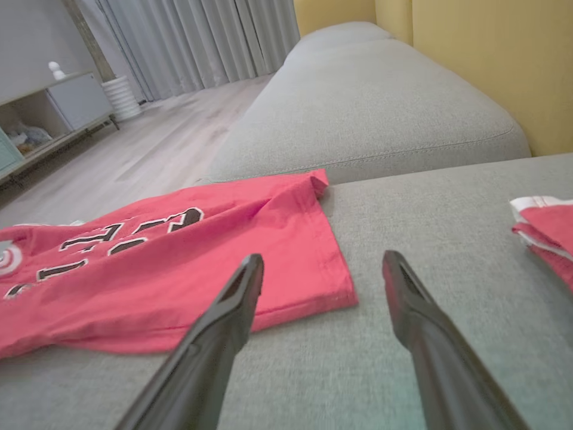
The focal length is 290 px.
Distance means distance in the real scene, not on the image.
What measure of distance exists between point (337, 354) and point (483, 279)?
0.10 meters

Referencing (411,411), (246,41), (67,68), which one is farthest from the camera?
(246,41)

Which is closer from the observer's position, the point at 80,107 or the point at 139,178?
the point at 139,178

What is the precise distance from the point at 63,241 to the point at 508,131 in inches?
24.16

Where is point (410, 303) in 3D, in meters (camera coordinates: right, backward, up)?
(0.034, -0.077, -0.024)

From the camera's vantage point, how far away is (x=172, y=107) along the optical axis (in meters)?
3.12

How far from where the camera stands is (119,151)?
7.310 feet

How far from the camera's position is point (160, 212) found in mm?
341

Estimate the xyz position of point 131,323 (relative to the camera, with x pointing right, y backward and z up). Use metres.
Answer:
(-0.102, -0.200, -0.072)

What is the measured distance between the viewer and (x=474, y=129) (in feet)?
1.38

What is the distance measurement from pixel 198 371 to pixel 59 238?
15.13 inches

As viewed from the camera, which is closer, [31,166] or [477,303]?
[477,303]

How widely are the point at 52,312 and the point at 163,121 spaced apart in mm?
2712

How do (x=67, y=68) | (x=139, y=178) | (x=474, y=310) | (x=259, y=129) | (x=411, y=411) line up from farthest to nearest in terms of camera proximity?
(x=67, y=68) > (x=139, y=178) > (x=259, y=129) > (x=474, y=310) > (x=411, y=411)

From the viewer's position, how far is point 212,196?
0.36m

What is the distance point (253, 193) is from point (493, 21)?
0.58 m

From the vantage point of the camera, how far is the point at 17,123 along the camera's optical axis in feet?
7.45

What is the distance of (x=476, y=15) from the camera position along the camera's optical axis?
60.1 cm

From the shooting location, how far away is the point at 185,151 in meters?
1.81

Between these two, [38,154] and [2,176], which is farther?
[38,154]

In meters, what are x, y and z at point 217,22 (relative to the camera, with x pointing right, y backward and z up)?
(-0.691, -3.204, 1.953)

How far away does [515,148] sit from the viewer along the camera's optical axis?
1.345 ft

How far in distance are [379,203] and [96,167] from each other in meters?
2.21
